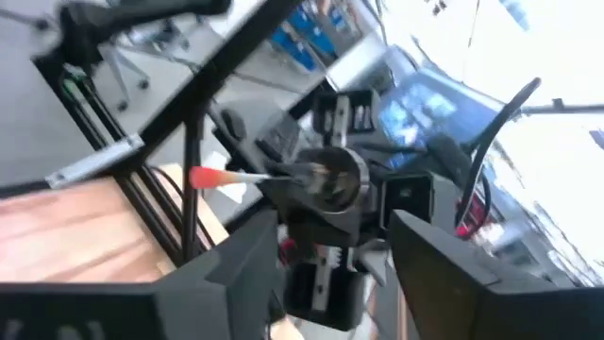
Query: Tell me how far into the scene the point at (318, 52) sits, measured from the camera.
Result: Approximately 3.57 metres
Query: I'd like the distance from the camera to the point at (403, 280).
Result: Approximately 0.10 metres
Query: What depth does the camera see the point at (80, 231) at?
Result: Approximately 0.51 metres
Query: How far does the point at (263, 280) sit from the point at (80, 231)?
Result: Approximately 0.56 metres
